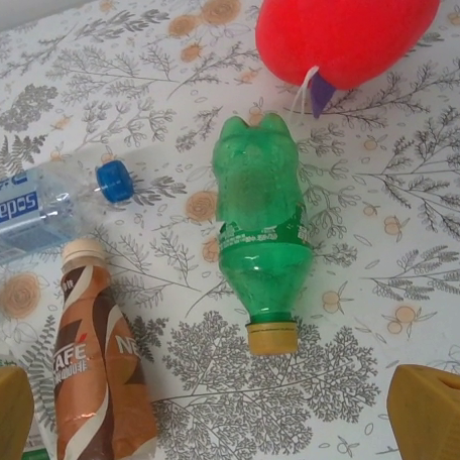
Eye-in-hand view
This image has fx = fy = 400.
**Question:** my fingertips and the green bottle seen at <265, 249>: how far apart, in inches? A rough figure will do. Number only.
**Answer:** 6

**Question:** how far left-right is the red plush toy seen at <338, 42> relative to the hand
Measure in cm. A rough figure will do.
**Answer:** right by 8

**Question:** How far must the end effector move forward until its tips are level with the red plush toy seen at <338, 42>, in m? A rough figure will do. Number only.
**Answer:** 0.22

